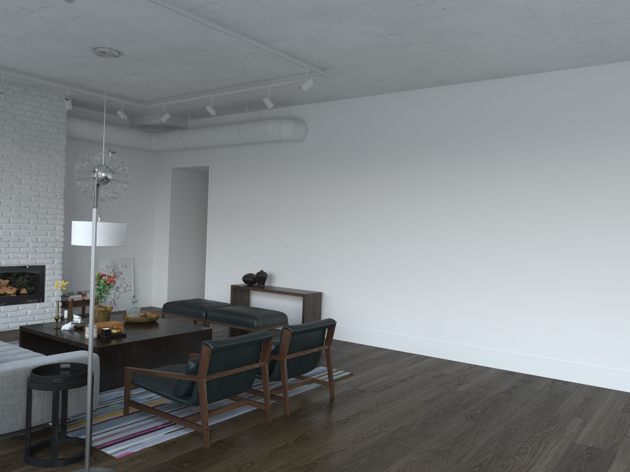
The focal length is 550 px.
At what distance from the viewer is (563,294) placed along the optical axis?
565 centimetres

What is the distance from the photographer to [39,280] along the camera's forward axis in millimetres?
7464

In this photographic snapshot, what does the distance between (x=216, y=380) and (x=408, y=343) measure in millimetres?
3434

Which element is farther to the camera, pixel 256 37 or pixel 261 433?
pixel 256 37

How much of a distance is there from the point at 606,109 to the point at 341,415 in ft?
13.0

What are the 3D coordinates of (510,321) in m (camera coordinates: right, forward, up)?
(2.14, 5.96, -0.94)

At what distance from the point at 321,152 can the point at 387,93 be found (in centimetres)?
123

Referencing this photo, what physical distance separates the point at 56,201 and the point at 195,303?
8.43 feet

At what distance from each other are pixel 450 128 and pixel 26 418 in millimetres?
5134

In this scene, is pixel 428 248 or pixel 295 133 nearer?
pixel 428 248

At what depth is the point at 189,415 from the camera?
4160 mm

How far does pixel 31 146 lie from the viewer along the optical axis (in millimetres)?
7300

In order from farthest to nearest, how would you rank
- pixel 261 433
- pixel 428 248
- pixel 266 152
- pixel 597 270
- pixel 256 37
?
pixel 266 152 → pixel 428 248 → pixel 597 270 → pixel 256 37 → pixel 261 433

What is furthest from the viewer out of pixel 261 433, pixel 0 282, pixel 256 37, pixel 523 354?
pixel 0 282

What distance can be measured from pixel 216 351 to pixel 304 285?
4048mm

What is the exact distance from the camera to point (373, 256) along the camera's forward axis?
700 centimetres

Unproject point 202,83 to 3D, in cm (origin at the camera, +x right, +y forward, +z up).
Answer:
(-140, 674, 189)

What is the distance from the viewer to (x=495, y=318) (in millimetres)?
6067

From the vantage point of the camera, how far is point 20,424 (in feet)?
11.3

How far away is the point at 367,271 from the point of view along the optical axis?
7.05 m

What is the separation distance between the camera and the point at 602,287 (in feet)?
17.8

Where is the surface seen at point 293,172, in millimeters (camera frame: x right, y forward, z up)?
(-312, 7804, 911)

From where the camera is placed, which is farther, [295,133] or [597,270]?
[295,133]
